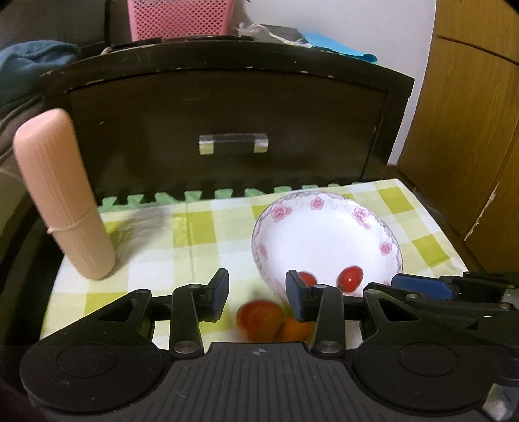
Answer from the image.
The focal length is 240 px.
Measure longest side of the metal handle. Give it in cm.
About 9.1 cm.

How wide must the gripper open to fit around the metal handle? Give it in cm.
About 2.8 cm.

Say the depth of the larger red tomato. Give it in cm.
About 20.0 cm.

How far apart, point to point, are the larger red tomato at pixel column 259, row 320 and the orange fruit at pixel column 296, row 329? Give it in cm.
About 3.6 cm.

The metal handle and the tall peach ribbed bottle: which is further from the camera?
The metal handle.

